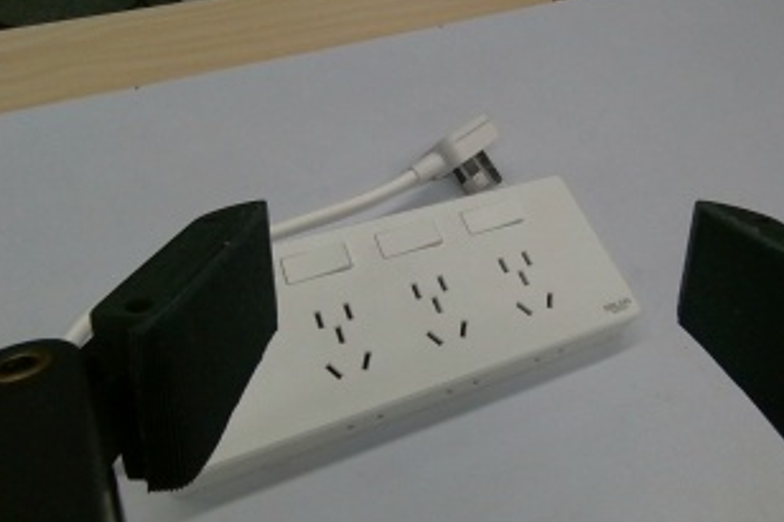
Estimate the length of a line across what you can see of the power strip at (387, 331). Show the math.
Real span ≈ 8.6 cm
Opposite edges: (350, 228), (415, 408)
Apparent span = √((415 − 350)² + (408 − 228)²) = 191 px
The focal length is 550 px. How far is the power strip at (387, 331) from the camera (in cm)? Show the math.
Distance from the camera = focal length × real span ÷ apparent span = 550 × 8.6 ÷ 191 = 24.8 cm
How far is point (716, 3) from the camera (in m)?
0.454
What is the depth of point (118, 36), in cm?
36.8
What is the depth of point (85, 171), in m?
0.284
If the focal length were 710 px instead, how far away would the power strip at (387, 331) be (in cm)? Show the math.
Distance from the camera = focal length × real span ÷ apparent span = 710 × 8.6 ÷ 191 = 32.0 cm
